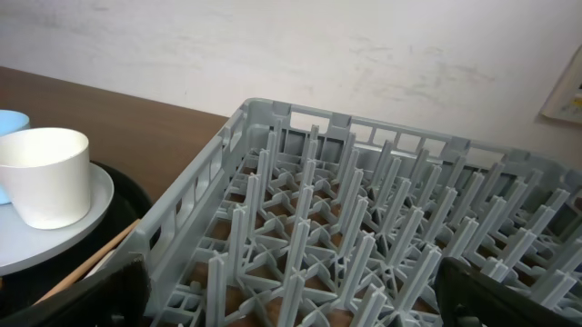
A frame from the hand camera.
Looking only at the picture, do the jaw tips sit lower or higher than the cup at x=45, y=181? lower
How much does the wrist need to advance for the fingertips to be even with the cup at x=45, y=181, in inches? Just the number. 6.0
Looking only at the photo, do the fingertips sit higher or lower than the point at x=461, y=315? higher
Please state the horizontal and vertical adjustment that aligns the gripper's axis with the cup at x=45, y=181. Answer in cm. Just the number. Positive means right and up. -21.3, -4.9
